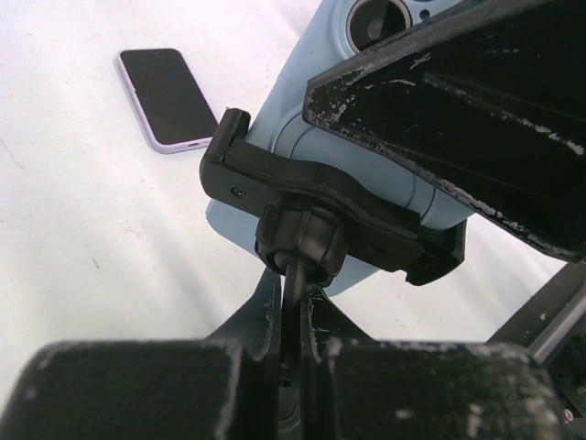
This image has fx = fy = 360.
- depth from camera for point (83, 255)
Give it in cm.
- 28.8 centimeters
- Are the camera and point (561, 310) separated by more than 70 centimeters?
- no
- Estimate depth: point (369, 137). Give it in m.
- 0.101 meters
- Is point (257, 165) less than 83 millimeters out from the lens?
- no
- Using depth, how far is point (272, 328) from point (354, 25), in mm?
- 83 millimeters
